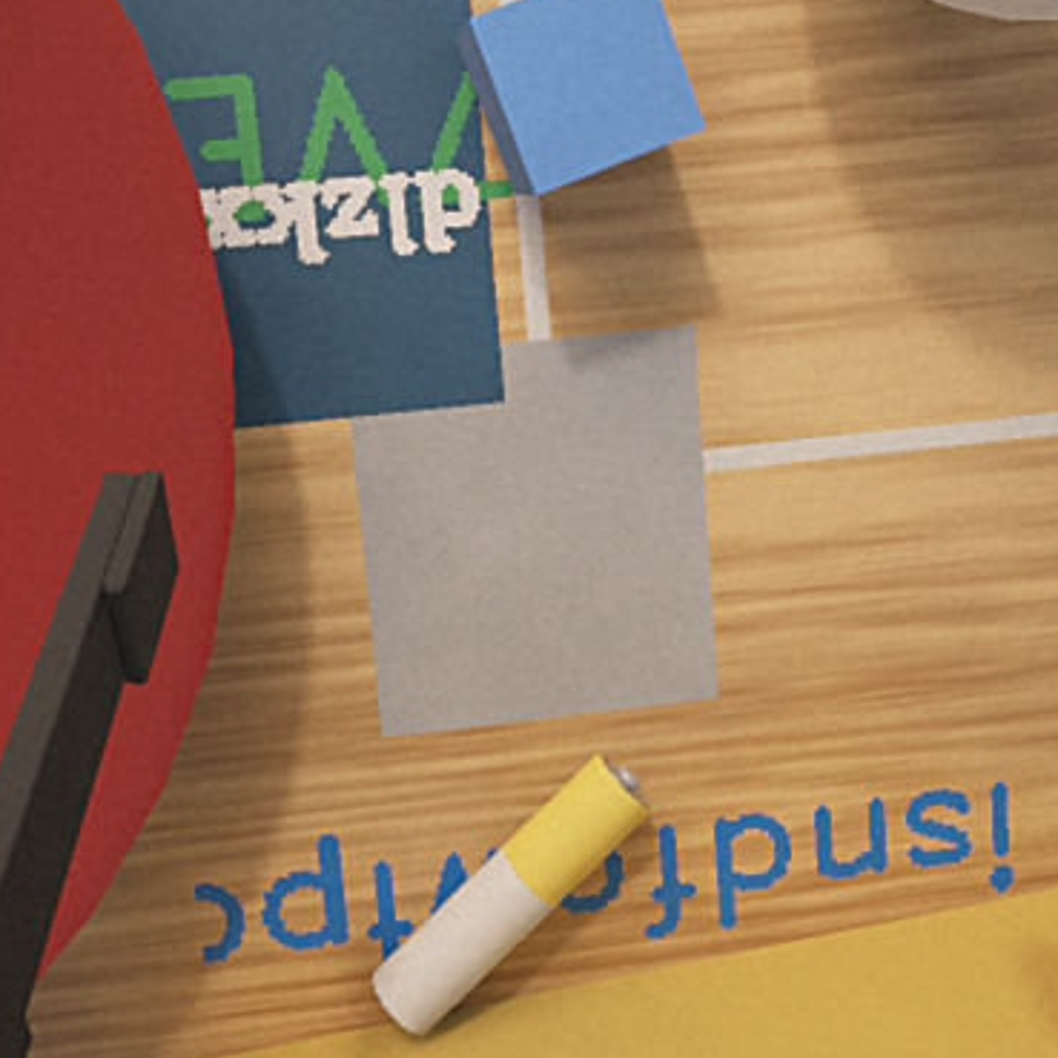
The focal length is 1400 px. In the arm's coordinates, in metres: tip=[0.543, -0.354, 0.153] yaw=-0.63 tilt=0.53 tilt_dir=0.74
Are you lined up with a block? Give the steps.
Block: at (580, 75)
Spot straight below the gripper: (531, 412)
Gap right in the picture ≈ 0.001 m
Gap up in the picture ≈ 0.043 m
Picture right, in the arm's axes = (cos(yaw), sin(yaw)) = (cos(-0.63), sin(-0.63)) = (0.808, -0.589)
Picture up, in the arm's axes = (-sin(yaw), cos(yaw)) = (0.589, 0.808)
Move = gap right × picture right + gap up × picture up = 0.001 × (0.808, -0.589) + 0.043 × (0.589, 0.808) = (0.026, 0.034) m
Goal = tip + move = (0.543, -0.354) + (0.026, 0.034) = (0.569, -0.320) m
Distance to move = √(0.026² + 0.034²) = 0.043 m
Lined up (within 0.02 m)? 0.043 ≥ 0.02, so no
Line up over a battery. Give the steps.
Battery: at (511, 893)
Spot straight below the gripper: (531, 412)
Gap right in the picture ≈ -0.003 m
Gap up in the picture ≈ -0.063 m
Picture right, in the arm's axes = (cos(yaw), sin(yaw)) = (cos(-0.63), sin(-0.63)) = (0.808, -0.589)
Picture up, in the arm's axes = (-sin(yaw), cos(yaw)) = (0.589, 0.808)
Move = gap right × picture right + gap up × picture up = -0.003 × (0.808, -0.589) + (-0.063) × (0.589, 0.808) = (-0.040, -0.049) m
Goal = tip + move = (0.543, -0.354) + (-0.040, -0.049) = (0.503, -0.403) m
Distance to move = √((-0.040)² + (-0.049)²) = 0.063 m
Lined up before moving (within 0.02 m)? 0.063 ≥ 0.02, so no
